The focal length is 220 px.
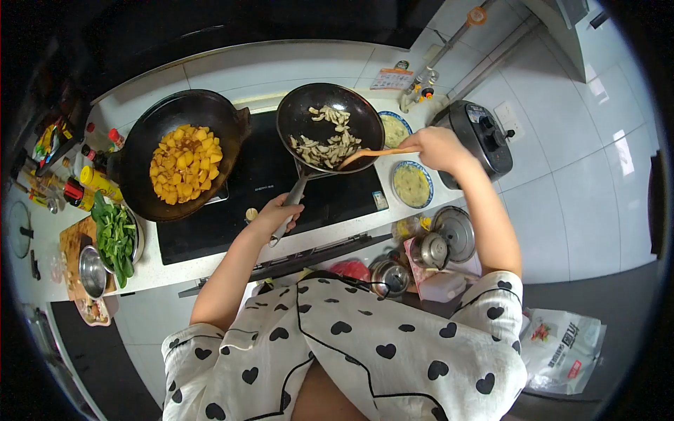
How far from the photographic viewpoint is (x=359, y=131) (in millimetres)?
646

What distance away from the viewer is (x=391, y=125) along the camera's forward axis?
0.766 m

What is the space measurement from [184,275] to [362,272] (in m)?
0.954

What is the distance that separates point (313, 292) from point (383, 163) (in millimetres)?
564

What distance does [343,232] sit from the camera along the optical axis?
661 millimetres

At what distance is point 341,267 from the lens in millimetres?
1271

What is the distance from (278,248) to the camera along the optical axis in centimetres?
61.4

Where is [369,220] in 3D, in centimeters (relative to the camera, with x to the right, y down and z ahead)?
(12.1, 5.1, 69.8)

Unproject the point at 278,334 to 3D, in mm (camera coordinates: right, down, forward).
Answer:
(-63, 150, 213)

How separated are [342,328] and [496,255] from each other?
24.1cm

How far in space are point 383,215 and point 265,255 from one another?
405 millimetres

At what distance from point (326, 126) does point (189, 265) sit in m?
0.599

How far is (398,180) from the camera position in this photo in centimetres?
72.1

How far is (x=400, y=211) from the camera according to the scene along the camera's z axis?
728 mm

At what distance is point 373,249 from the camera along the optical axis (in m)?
1.454

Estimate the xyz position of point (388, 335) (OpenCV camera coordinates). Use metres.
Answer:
(0.068, 0.155, 0.216)

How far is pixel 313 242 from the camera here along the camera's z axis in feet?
2.088

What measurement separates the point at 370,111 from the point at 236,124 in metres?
0.407
